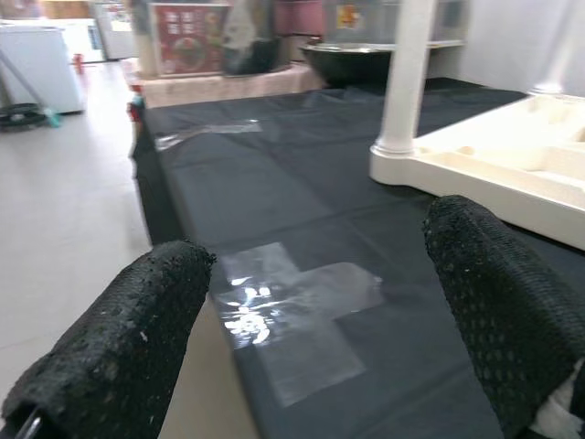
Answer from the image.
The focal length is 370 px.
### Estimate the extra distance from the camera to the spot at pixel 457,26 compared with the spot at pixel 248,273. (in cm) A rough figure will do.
That's about 64 centimetres.

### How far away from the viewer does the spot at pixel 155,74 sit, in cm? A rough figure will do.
Close to 111 centimetres.

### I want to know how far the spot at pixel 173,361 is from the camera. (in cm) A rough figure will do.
It's roughly 8 centimetres from the lens.

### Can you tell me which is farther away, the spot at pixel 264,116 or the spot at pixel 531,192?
The spot at pixel 264,116.

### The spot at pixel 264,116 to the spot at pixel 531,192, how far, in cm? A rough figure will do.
I'd say 47 centimetres.

